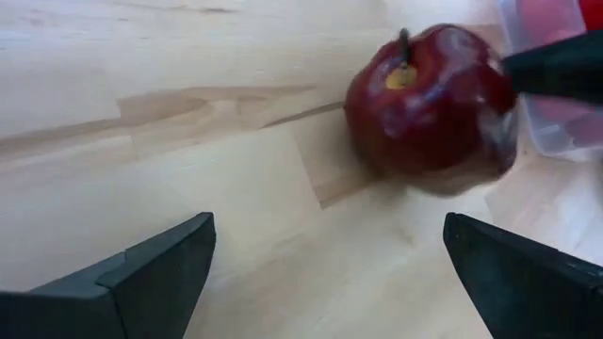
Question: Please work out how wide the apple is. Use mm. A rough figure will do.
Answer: About 71 mm.

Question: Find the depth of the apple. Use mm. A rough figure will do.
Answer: About 115 mm.

